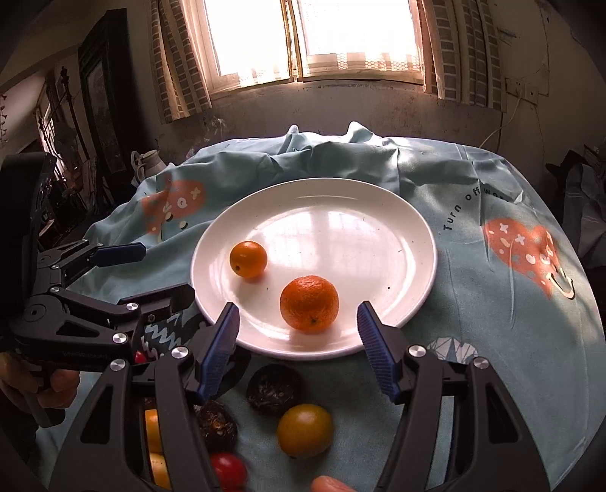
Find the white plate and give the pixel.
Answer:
(417, 242)

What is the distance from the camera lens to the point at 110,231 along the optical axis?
0.314 metres

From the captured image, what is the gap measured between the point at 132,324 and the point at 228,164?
345 millimetres

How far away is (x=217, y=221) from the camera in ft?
0.918

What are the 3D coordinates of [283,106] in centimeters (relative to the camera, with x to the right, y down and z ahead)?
(-7.5, -64.3, 92.6)

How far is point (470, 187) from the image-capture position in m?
0.265

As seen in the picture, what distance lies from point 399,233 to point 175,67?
48.94 inches

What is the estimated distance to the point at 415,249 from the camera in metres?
0.222

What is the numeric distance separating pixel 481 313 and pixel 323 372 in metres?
0.147

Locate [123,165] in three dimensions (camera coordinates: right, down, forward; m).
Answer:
(-1.223, -0.561, 1.194)

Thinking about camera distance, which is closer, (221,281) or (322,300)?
(322,300)

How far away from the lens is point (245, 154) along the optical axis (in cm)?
38.2

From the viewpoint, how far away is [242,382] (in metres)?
0.162

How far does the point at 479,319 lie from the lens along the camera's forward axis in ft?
0.489

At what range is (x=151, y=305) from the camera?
0.367ft

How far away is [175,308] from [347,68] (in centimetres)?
100.4

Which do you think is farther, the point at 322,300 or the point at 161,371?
the point at 322,300

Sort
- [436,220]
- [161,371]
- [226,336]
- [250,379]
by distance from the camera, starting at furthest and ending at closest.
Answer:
[436,220] → [250,379] → [226,336] → [161,371]
